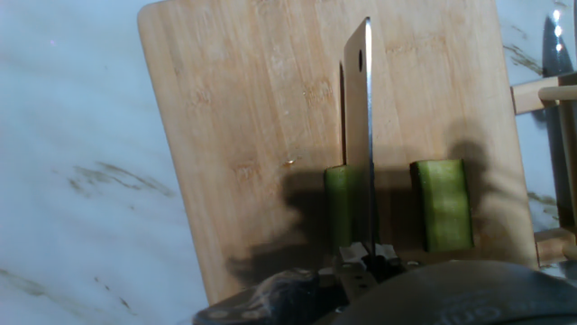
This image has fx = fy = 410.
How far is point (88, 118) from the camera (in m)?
0.293
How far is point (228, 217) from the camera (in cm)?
28.4
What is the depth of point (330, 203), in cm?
26.6
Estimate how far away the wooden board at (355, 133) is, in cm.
27.9
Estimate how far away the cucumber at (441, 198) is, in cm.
26.9
